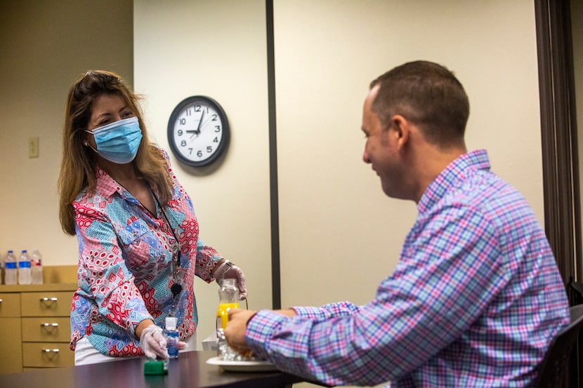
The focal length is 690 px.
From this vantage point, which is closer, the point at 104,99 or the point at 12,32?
the point at 104,99

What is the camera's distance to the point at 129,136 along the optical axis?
7.38 ft

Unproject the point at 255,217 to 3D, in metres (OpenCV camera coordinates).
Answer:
(-0.23, 0.14, 4.29)

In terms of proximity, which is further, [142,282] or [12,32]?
[12,32]

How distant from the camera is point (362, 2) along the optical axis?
11.8 ft

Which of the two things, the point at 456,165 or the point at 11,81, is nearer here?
the point at 456,165

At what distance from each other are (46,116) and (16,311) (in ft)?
5.16

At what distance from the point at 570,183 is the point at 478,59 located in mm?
885

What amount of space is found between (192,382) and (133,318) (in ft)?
1.71

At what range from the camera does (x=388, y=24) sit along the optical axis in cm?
354

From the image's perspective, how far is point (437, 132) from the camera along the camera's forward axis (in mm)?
1267

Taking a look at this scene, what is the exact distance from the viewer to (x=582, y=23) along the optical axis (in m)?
3.95

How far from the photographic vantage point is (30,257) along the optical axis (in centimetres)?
537

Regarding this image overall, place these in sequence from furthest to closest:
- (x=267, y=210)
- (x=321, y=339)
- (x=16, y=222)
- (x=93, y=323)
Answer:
(x=16, y=222)
(x=267, y=210)
(x=93, y=323)
(x=321, y=339)

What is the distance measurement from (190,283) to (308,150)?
160 cm

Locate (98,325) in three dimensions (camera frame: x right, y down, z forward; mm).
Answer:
(-573, 392, 2045)

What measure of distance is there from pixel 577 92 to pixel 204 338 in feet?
8.77

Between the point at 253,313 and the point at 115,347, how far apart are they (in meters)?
0.84

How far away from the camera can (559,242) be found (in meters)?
3.03

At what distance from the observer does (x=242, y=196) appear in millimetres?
4297

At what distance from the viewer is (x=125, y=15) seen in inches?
207

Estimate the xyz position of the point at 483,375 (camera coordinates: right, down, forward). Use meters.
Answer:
(0.31, 0.29, 1.11)

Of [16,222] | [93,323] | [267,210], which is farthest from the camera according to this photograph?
[16,222]
